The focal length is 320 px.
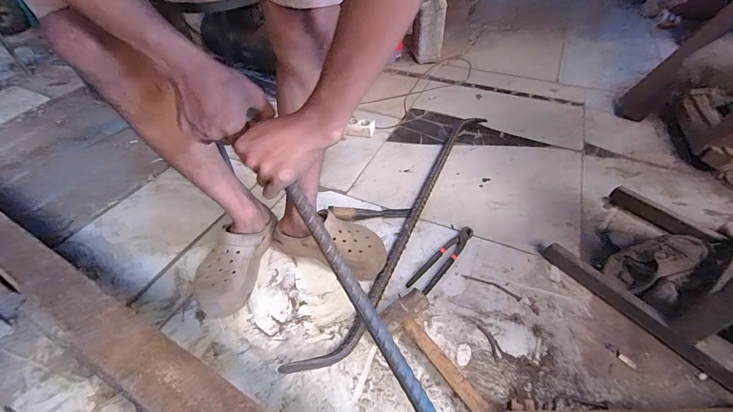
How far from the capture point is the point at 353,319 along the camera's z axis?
2.162 feet

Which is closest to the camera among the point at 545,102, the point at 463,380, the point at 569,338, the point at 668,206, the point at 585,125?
the point at 463,380

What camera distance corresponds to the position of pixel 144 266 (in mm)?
761

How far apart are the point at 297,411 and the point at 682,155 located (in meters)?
1.359

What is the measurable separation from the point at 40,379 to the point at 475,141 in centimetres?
122.2

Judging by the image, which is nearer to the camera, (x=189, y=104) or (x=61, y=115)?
(x=189, y=104)

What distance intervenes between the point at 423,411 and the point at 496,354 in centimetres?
34.7

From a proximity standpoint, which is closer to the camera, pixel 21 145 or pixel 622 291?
pixel 622 291

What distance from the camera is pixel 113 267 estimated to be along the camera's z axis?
0.758 m

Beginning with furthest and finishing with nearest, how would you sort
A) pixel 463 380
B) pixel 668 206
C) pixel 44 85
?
pixel 44 85 → pixel 668 206 → pixel 463 380

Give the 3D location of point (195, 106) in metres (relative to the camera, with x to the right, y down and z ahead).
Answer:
(-0.194, -0.113, 0.366)

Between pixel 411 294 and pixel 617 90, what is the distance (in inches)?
55.28

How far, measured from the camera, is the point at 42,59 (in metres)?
1.757

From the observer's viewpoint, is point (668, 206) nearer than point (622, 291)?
No

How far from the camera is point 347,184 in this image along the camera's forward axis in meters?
0.956

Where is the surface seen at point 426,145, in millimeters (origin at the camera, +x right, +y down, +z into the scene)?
(203, -205, 1087)

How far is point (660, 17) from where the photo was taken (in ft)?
5.957

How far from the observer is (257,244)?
71.8 centimetres

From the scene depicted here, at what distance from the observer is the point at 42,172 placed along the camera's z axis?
43.04 inches

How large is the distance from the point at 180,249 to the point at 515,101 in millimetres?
1296

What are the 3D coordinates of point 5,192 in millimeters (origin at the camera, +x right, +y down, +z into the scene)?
(-1142, -44, 1021)

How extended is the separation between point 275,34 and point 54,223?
0.915 meters

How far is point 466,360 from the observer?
604 mm
